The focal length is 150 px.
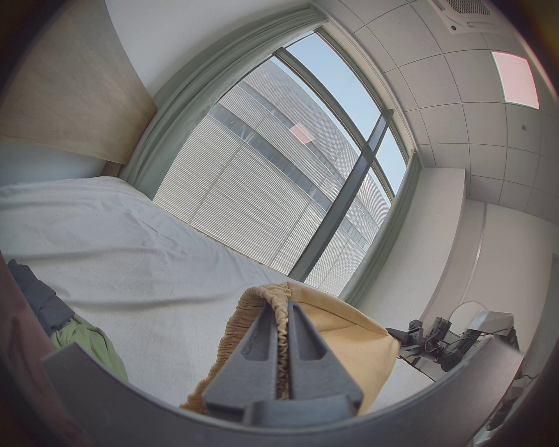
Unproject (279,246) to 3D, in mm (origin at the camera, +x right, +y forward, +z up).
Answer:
(8, 1343, -200)

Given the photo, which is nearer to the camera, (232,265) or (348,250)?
(232,265)

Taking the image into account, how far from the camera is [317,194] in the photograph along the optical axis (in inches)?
55.55

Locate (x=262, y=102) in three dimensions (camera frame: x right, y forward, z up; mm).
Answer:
(-133, 1022, 998)

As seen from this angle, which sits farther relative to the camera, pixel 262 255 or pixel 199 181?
pixel 262 255

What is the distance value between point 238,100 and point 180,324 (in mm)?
1363

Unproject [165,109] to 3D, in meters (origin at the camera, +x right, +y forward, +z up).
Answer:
(-0.665, 0.611, 0.669)

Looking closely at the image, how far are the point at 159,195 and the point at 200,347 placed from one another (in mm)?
995

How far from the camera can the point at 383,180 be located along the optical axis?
1.699 meters

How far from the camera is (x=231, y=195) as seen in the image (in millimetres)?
1079

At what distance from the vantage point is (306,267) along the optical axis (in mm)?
1369

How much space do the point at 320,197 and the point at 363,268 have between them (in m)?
1.009

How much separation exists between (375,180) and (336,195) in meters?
0.682

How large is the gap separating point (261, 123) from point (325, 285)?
170.5 cm

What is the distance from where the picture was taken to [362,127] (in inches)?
59.58

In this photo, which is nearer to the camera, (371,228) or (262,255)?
(262,255)

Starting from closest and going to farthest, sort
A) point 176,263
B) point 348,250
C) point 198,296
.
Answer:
point 198,296
point 176,263
point 348,250

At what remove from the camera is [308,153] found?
1.283 m

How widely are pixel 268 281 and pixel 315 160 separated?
1123 mm

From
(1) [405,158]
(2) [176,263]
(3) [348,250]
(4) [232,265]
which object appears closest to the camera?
(2) [176,263]

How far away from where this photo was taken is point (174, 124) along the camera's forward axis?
25.86 inches

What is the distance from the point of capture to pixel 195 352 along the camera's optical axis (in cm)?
20.4

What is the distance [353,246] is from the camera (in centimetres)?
164.3
